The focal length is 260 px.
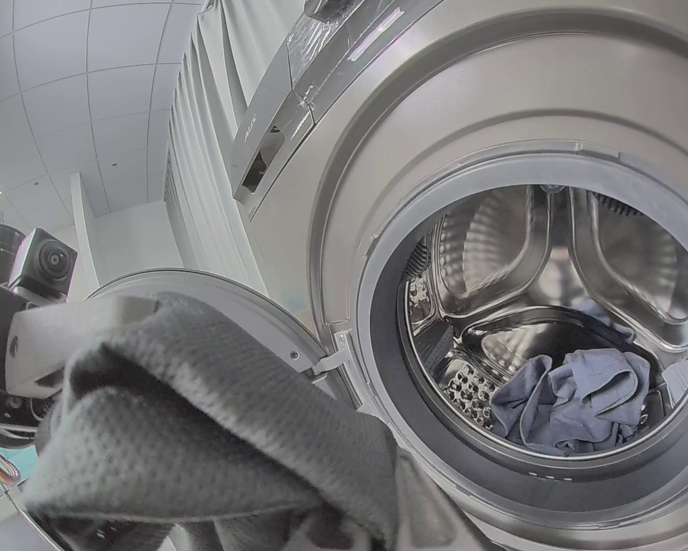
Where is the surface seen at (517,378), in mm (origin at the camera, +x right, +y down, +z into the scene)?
(238, 139, 293)

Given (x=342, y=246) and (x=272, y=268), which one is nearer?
(x=342, y=246)

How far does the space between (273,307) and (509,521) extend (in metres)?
0.361

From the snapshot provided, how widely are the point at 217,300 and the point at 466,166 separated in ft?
0.853

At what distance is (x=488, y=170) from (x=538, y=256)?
300mm

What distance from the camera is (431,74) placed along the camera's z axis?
0.135 meters

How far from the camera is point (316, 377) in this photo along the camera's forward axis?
27.9cm

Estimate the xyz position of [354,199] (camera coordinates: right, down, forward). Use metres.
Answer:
(0.008, -0.066, 0.223)

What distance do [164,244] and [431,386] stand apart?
14.492 feet

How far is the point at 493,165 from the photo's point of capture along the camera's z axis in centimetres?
12.4

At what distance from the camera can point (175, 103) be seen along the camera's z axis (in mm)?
2015

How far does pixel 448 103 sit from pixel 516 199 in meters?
0.304

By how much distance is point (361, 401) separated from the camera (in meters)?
0.307

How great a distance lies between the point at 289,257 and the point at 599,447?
1.595ft

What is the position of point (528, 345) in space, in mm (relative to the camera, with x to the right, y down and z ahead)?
(342, 124, 401)

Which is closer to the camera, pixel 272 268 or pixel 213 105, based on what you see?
pixel 272 268

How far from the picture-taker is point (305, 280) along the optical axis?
12.15 inches

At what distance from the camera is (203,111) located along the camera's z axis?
1.464 m

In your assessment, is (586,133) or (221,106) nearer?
(586,133)

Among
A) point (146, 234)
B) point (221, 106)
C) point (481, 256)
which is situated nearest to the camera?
point (481, 256)

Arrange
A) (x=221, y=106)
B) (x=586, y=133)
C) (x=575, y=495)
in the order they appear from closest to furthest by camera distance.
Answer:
(x=586, y=133), (x=575, y=495), (x=221, y=106)

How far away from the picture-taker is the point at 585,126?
87mm

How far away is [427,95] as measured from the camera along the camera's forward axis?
145mm
